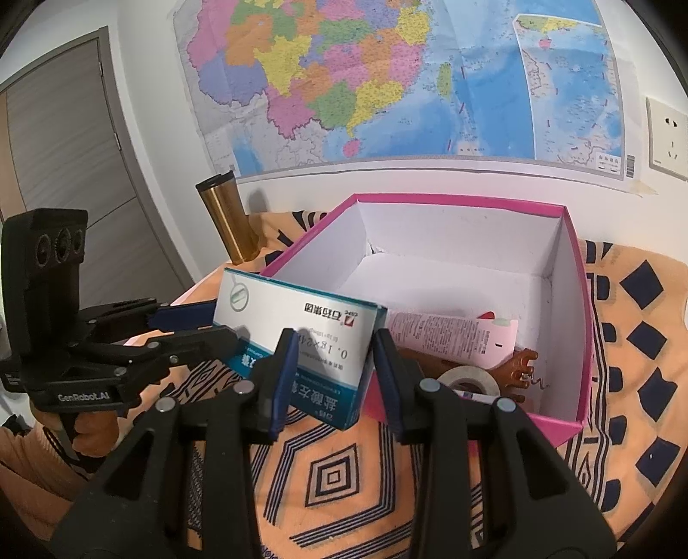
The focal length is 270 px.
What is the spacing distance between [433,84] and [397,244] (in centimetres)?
23.7

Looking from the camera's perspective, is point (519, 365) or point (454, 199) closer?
point (519, 365)

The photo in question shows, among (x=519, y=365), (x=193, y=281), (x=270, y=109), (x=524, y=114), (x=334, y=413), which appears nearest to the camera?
(x=334, y=413)

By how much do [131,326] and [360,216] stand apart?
0.332 metres

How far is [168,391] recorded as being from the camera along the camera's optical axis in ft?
0.941

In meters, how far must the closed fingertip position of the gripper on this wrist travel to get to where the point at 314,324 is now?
0.014

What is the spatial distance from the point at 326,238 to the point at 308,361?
0.764 feet

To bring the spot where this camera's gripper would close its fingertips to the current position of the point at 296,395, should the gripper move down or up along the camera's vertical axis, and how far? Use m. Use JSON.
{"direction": "down", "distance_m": 0.027}

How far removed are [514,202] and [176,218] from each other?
55.28 inches

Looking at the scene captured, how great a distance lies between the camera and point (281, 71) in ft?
1.210

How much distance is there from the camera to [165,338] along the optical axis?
11.7 centimetres

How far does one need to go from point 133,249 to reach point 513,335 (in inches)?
60.65

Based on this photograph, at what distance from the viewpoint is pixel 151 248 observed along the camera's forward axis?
1.194 meters

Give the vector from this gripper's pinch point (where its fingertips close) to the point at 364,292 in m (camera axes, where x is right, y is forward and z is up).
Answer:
(0.041, 0.230, 0.006)

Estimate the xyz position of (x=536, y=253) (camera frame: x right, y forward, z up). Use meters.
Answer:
(0.248, 0.253, 0.019)

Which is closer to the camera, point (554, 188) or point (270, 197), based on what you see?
point (554, 188)

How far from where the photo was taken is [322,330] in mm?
127

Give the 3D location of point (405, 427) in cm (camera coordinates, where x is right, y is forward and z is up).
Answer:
(2.1, 6.5, -4.6)

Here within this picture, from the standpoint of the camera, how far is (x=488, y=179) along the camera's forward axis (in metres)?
0.288

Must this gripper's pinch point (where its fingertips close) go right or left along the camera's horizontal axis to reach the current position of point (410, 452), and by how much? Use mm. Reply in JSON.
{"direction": "right", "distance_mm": 63}

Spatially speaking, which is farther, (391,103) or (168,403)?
(391,103)

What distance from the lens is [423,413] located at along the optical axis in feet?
0.222

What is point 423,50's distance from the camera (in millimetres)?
232

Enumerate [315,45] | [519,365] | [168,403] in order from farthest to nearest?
[315,45] > [519,365] > [168,403]

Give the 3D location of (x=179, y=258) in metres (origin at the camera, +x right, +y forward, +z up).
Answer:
(-0.883, 1.340, 0.065)

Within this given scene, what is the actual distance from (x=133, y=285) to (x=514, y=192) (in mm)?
1582

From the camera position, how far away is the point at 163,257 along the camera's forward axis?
126.0 cm
